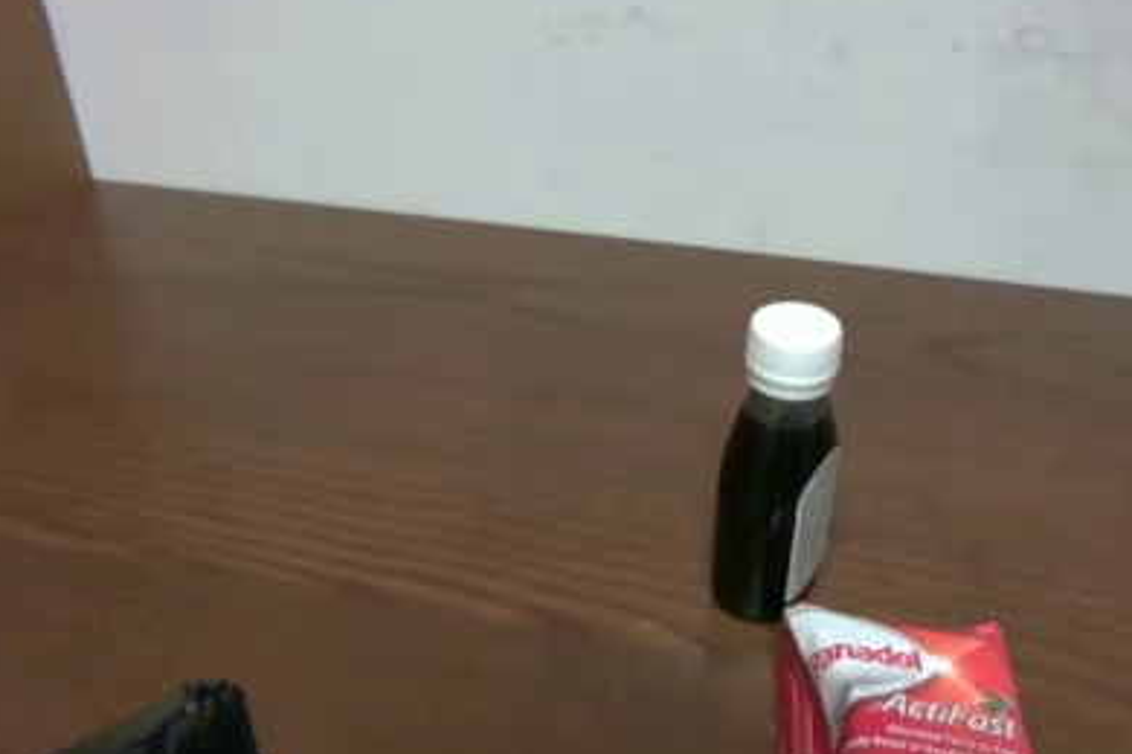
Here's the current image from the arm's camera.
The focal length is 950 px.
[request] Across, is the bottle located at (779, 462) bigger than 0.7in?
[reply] Yes
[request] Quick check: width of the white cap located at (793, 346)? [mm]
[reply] 29
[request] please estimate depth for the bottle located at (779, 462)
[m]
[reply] 0.309
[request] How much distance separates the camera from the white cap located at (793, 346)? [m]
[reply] 0.292
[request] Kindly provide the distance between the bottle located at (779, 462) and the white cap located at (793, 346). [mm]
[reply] 41
